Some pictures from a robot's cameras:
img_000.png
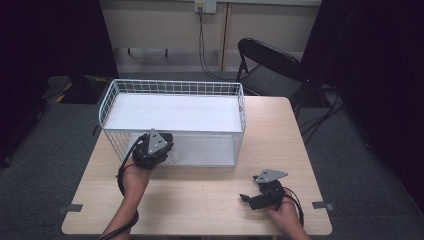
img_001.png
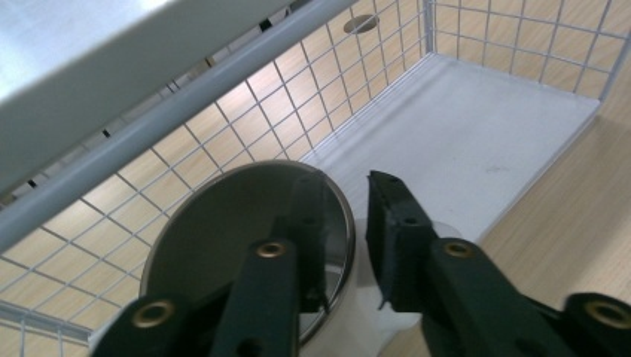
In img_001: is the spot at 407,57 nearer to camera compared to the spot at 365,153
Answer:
No.
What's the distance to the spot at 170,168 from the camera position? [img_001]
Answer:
222 mm.
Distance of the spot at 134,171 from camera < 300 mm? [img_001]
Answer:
No.
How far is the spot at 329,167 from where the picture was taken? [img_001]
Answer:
273 mm.
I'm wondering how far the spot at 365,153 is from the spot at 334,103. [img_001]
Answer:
95 mm.
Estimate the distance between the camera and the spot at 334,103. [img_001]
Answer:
342 mm.
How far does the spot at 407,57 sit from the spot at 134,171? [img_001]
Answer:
338 mm.
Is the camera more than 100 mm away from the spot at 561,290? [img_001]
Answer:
Yes.
